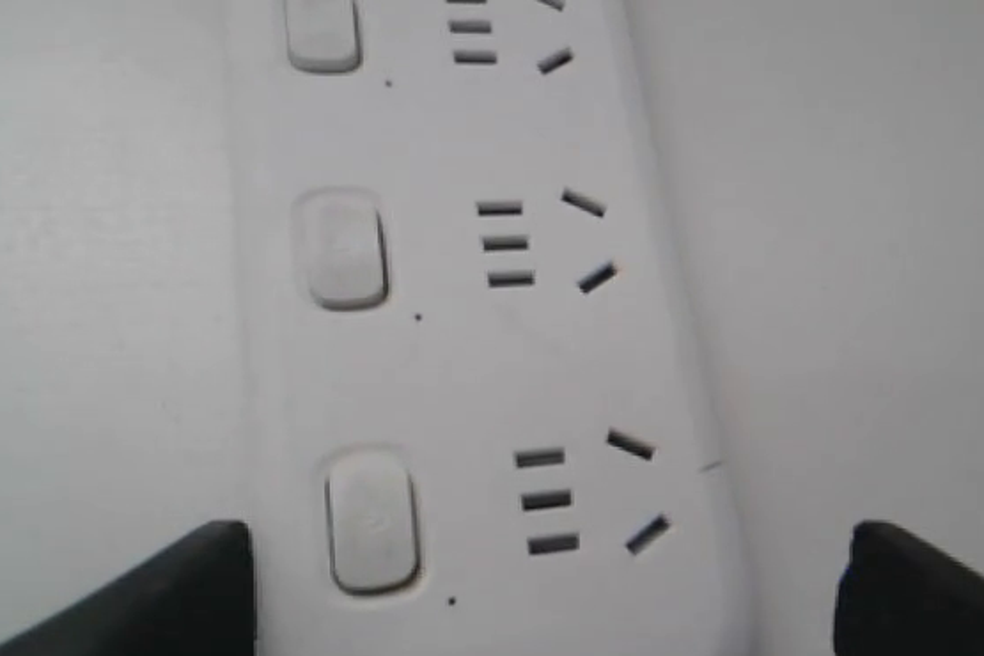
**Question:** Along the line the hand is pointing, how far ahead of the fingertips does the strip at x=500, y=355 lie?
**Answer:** Roughly 0.021 m ahead of the tips.

